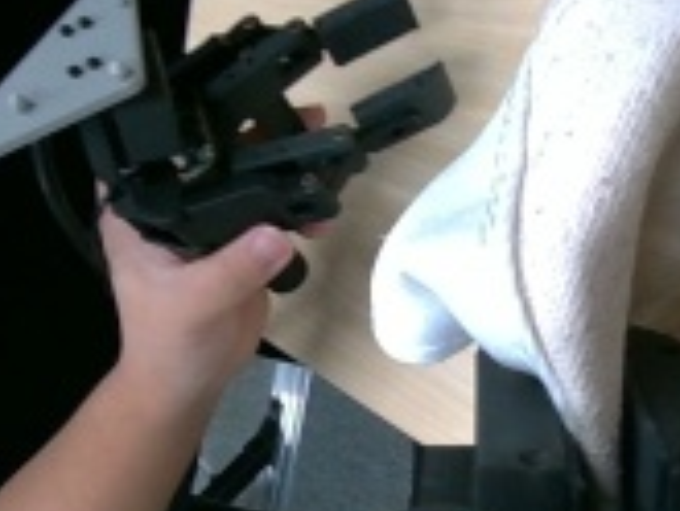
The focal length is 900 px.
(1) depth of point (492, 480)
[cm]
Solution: 7.8cm
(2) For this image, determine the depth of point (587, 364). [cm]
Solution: 8.5cm
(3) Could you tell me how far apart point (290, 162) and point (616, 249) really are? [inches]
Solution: 10.7in
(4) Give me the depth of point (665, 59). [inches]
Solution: 3.2in
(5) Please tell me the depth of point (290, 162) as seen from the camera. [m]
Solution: 0.351m
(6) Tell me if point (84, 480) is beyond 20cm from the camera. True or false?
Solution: true
